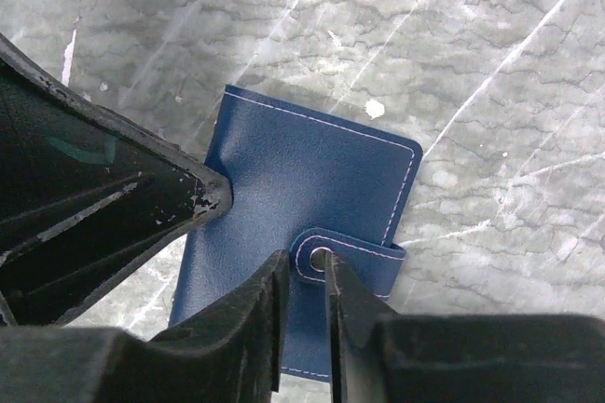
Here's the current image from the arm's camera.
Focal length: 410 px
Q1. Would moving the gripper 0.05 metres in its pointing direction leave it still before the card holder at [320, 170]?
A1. No.

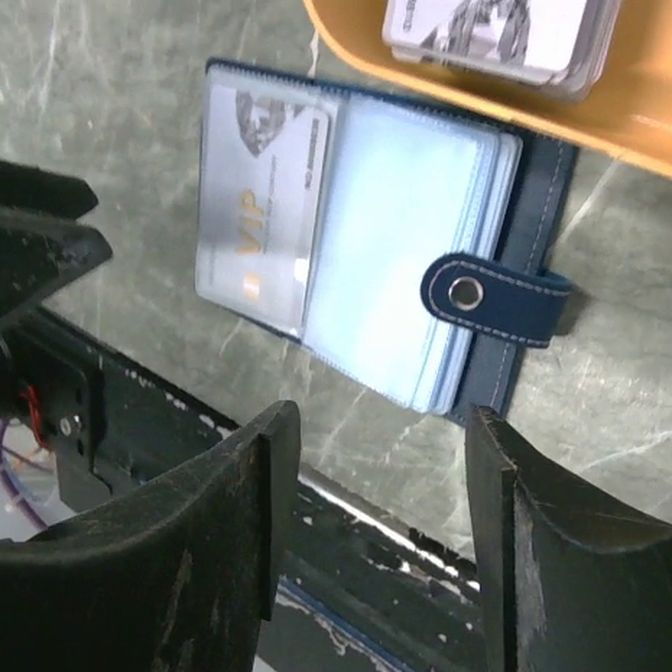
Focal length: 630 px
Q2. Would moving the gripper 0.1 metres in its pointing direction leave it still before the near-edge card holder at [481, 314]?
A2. No.

